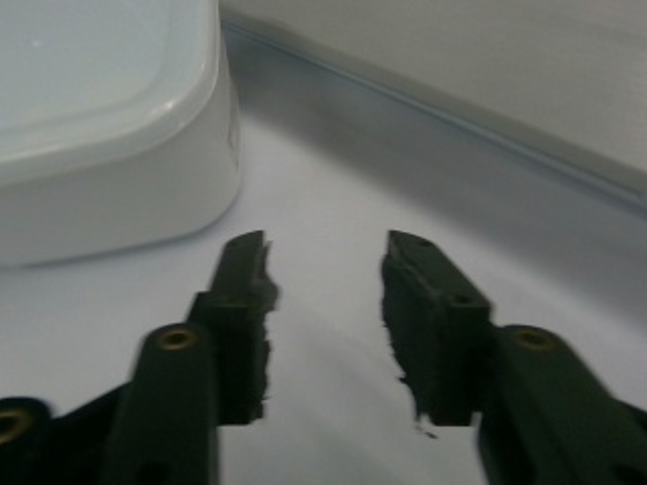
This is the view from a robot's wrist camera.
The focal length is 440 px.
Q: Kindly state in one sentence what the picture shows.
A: The picture shows an open, dark two-fingered gripper above a white surface, near a white container with rounded corners.
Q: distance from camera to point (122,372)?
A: 0.148 m
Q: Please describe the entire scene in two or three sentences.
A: Two dark gripper fingers with worn, ragged inner edges extend over a white surface, with nothing held between them. A white container with rounded corners and a translucent-looking top stands at the upper left. A pale, flat panel or ledge runs diagonally across the upper right and casts a soft shadow on the surface.
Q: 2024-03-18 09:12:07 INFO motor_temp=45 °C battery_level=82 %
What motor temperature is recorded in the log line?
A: The recorded motor temperature is 45 °C.
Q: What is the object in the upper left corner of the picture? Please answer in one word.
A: Container
